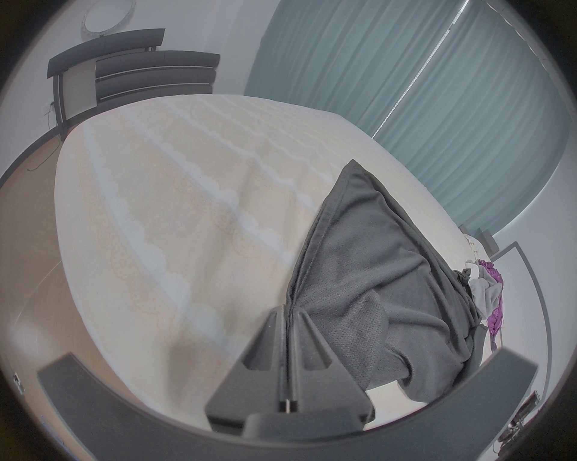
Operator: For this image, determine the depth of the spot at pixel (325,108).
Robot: 127.7 cm.
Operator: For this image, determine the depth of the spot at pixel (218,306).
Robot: 8.9 cm.
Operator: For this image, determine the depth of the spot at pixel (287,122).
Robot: 34.1 cm.
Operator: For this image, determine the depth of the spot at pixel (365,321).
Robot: 10.9 cm.
